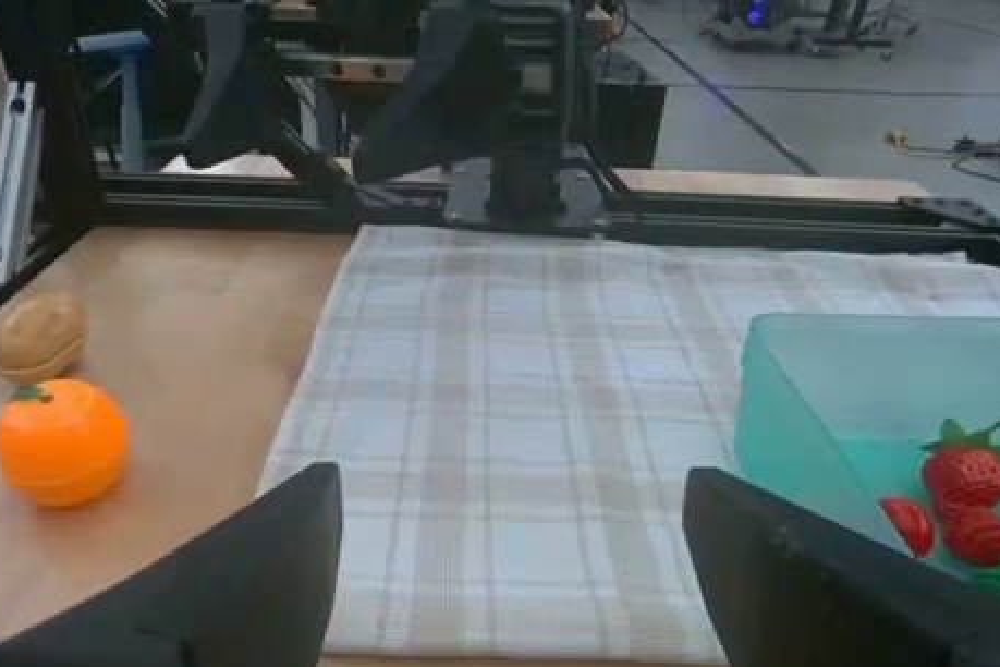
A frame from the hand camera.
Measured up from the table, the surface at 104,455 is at 2.6 cm.
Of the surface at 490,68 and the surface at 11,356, the surface at 11,356 is lower.
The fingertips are 15.3 cm off the table.
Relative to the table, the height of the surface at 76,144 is 6.1 cm.
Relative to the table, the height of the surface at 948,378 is 3.7 cm.
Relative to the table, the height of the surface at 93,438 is 3.4 cm.
